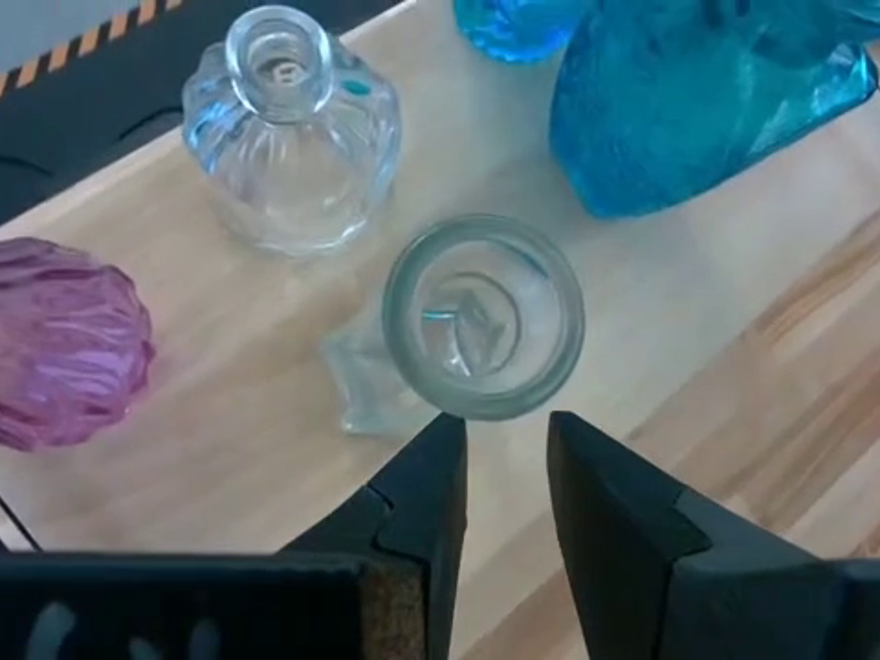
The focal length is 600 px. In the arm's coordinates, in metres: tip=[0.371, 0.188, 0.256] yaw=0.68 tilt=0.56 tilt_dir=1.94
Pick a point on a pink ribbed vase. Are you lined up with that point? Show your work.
Pink ribbed vase: pixel (28, 349)
Spot straight below the gripper: (430, 441)
Gap right in the picture ≈ -0.110 m
Gap up in the picture ≈ 0.022 m
Picture right, in the arm's axes = (cos(yaw), sin(yaw)) = (cos(0.68), sin(0.68)) = (0.778, 0.629)
Picture up, in the arm's axes = (-sin(yaw), cos(yaw)) = (-0.629, 0.778)
Move = gap right × picture right + gap up × picture up = -0.110 × (0.778, 0.629) + 0.022 × (-0.629, 0.778) = (-0.099, -0.052) m
Goal = tip + move = (0.371, 0.188) + (-0.099, -0.052) = (0.272, 0.136) m
Distance to move = √((-0.099)² + (-0.052)²) = 0.112 m
Lined up (within 0.02 m)? 0.112 ≥ 0.02, so no
